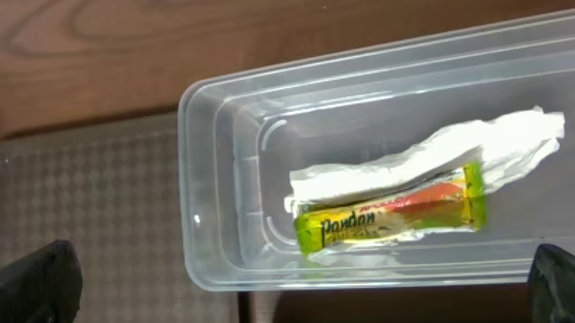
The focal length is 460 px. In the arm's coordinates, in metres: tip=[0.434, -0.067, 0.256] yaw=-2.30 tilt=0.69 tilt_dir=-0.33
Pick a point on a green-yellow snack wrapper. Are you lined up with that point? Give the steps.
Green-yellow snack wrapper: pixel (393, 216)
Spot straight below the gripper: (402, 231)
Error right in the picture ≈ -0.007 m
Error up in the picture ≈ 0.010 m
Picture right, in the arm's axes = (cos(yaw), sin(yaw)) = (cos(-2.30), sin(-2.30)) = (-0.666, -0.746)
Picture up, in the arm's axes = (-sin(yaw), cos(yaw)) = (0.746, -0.666)
Move = error right × picture right + error up × picture up = -0.007 × (-0.666, -0.746) + 0.010 × (0.746, -0.666) = (0.012, -0.001) m
Target = tip + move = (0.434, -0.067) + (0.012, -0.001) = (0.446, -0.068) m
Length of the move = √(0.012² + (-0.001)²) = 0.012 m
Lined up (within 0.02 m)? 0.012 < 0.02, so yes
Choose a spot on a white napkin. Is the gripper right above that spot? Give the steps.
White napkin: pixel (484, 140)
Spot straight below the gripper: (402, 231)
Error right in the picture ≈ 0.057 m
Error up in the picture ≈ 0.061 m
Picture right, in the arm's axes = (cos(yaw), sin(yaw)) = (cos(-2.30), sin(-2.30)) = (-0.666, -0.746)
Picture up, in the arm's axes = (-sin(yaw), cos(yaw)) = (0.746, -0.666)
Move = error right × picture right + error up × picture up = 0.057 × (-0.666, -0.746) + 0.061 × (0.746, -0.666) = (0.008, -0.083) m
Target = tip + move = (0.434, -0.067) + (0.008, -0.083) = (0.442, -0.150) m
Length of the move = √(0.008² + (-0.083)²) = 0.083 m
Lined up (within 0.02 m)? 0.083 ≥ 0.02, so no
